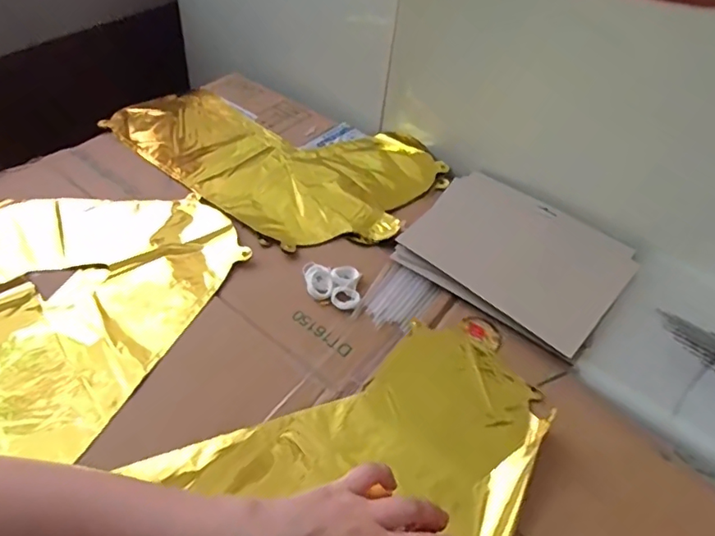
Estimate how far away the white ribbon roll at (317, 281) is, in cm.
51.9
